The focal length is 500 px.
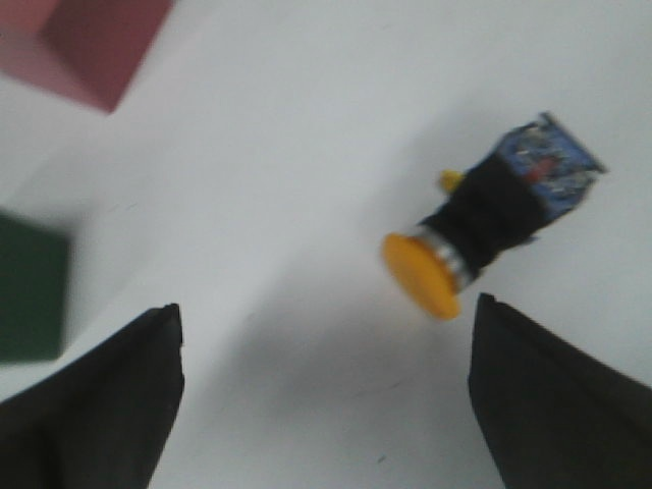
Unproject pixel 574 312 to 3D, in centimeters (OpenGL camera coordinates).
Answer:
(9.6, -3.5, -19.5)

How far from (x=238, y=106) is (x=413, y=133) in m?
0.080

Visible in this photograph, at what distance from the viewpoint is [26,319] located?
18.7 centimetres

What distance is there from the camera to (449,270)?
17.0 cm

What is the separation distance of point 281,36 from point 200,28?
1.58 inches

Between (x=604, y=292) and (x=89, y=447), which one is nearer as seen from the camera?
(x=89, y=447)

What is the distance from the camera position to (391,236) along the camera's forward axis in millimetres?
178

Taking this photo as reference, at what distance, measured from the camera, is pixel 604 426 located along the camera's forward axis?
69 millimetres

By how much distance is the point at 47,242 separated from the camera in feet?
0.667

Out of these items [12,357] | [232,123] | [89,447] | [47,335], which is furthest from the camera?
[232,123]

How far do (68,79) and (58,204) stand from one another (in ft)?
0.183

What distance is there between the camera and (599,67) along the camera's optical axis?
8.58 inches

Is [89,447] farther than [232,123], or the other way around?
[232,123]

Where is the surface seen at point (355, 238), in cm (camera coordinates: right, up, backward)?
(1.2, -0.7, -21.0)

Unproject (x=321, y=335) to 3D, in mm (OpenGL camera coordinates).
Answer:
(-2, -46, -201)

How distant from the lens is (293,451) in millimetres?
191

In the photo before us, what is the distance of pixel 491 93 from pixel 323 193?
0.086 metres

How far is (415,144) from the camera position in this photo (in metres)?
0.218

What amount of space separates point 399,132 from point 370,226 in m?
0.044

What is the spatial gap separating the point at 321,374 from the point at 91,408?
132mm

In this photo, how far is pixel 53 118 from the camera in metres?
0.234

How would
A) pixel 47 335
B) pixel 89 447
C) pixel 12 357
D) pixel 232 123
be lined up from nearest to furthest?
pixel 89 447
pixel 12 357
pixel 47 335
pixel 232 123
